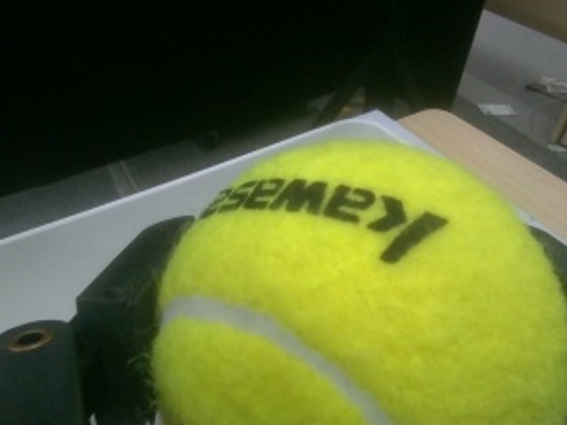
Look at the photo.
Prompt: Which one is closer to the lens, the spot at pixel (101, 113) or the spot at pixel (124, 395), in this image? Return JSON.
Response: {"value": "spot at pixel (124, 395)"}

Prompt: I need the actual distance from the spot at pixel (124, 395) to the spot at pixel (101, 113), not the on-screen one. Give it in inches. Return JSON.
Response: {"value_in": 47.8}

Prompt: What's the camera depth reading for the spot at pixel (122, 397) (inches)? Return JSON.
Response: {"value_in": 2.8}

Prompt: Which of the spot at pixel (559, 194) and the spot at pixel (281, 115) is at the front, depth-wise? Return JSON.
Response: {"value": "spot at pixel (559, 194)"}

Prompt: what is distance of the spot at pixel (475, 123) to the camera
Give it in inches. Return JSON.
Response: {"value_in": 65.2}

Prompt: Any idea how far the spot at pixel (475, 123) is from the spot at pixel (75, 194) (inches)? Return JSON.
Response: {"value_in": 56.3}

